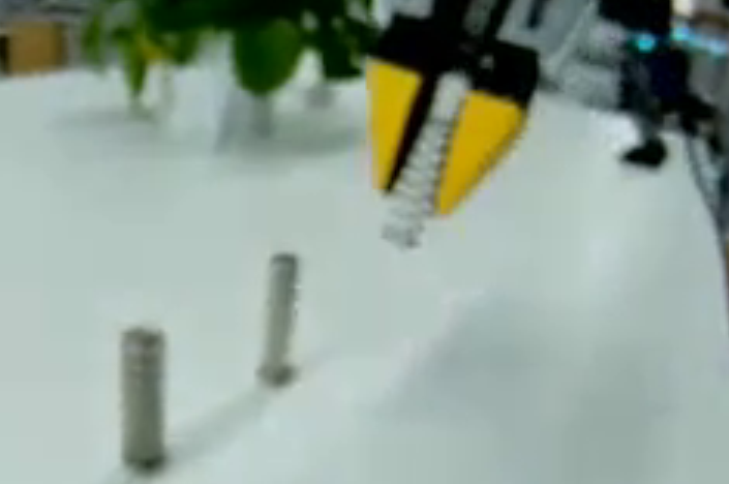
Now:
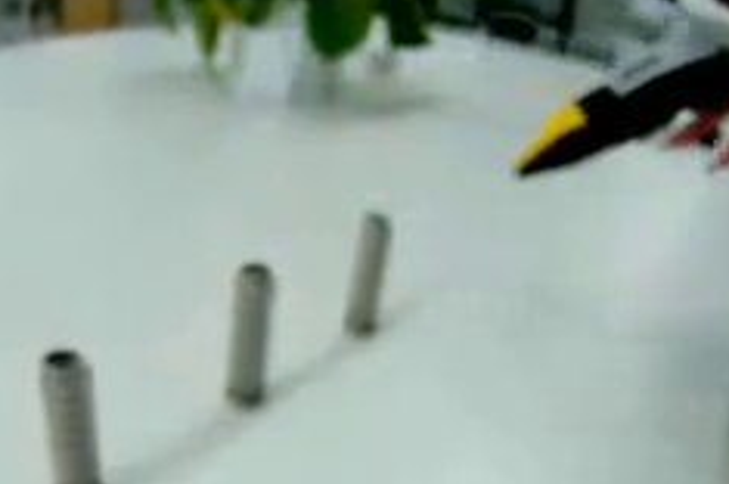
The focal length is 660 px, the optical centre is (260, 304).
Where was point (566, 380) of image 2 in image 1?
[500, 425]
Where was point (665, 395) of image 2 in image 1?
[611, 435]
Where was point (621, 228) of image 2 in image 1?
[564, 256]
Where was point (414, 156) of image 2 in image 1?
[345, 192]
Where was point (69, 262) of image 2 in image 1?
out of view
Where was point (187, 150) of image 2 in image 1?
[109, 193]
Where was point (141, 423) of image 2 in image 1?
out of view
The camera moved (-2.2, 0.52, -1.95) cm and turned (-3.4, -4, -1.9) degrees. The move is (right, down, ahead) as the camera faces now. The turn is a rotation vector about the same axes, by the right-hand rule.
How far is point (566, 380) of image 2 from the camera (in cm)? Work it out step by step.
In image 1: (500, 425)
Lens distortion: too large to triangulate
Depth by eye ~ 28.7 cm
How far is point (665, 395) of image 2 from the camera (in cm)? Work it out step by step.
In image 1: (611, 435)
Lens distortion: too large to triangulate
Depth by eye ~ 28.0 cm
